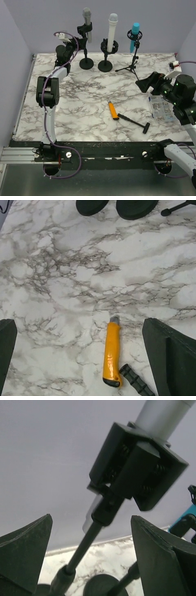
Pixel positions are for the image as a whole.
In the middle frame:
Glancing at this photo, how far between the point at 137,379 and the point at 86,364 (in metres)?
0.12

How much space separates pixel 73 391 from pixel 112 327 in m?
0.16

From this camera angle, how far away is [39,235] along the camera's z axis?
72.2 cm

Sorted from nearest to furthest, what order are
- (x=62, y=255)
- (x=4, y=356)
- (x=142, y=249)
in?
(x=4, y=356) → (x=142, y=249) → (x=62, y=255)

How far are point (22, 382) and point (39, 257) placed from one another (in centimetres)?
36.0

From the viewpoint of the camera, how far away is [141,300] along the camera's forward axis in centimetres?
48.2

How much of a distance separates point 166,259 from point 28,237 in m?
0.47

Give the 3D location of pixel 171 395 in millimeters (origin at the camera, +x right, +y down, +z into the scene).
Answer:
(33, 43, 102)

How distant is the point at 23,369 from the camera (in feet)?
1.87

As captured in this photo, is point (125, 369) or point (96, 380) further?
point (96, 380)

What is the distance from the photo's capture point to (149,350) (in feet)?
0.45

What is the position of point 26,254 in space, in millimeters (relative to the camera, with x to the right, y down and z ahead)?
(-231, -140, 719)

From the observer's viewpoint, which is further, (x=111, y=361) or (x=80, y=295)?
(x=80, y=295)

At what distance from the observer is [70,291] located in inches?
22.83

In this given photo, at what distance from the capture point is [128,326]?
1.561 feet

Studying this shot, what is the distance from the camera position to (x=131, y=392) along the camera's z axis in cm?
43.0

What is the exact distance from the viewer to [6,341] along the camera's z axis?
12.8cm
